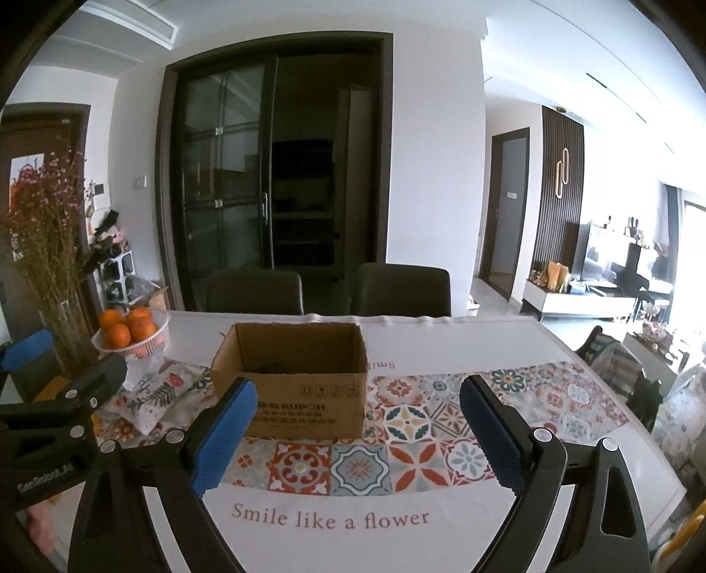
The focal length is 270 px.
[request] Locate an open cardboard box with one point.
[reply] (304, 406)
